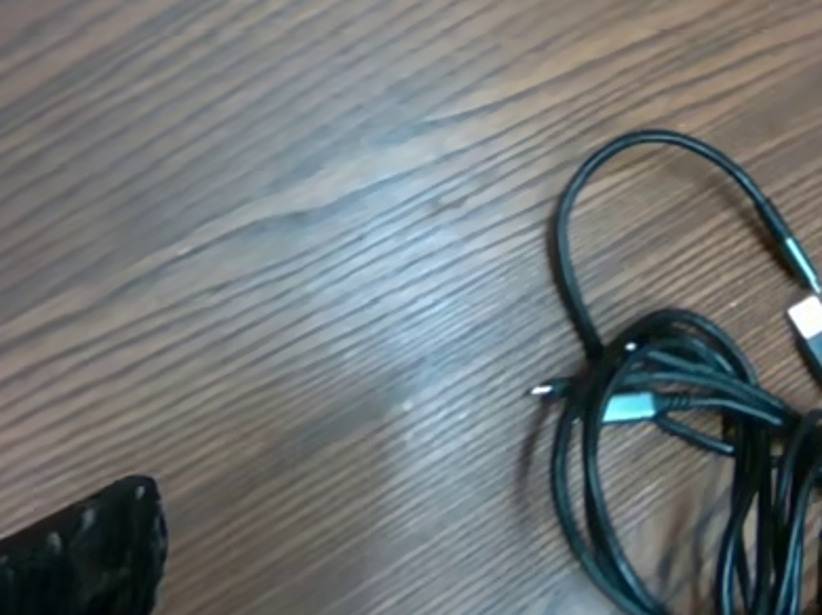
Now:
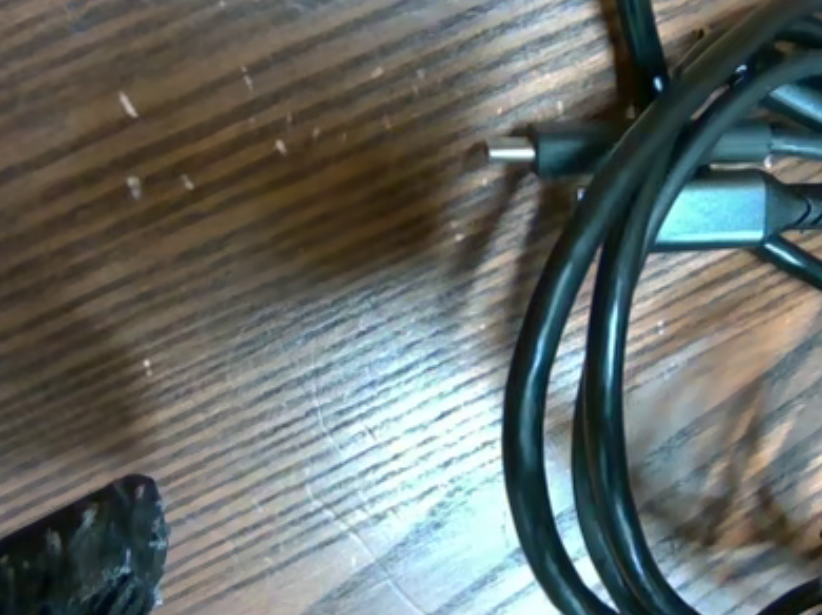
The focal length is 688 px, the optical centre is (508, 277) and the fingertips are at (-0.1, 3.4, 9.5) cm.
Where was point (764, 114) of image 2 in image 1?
[644, 363]
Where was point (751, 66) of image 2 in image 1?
[636, 344]
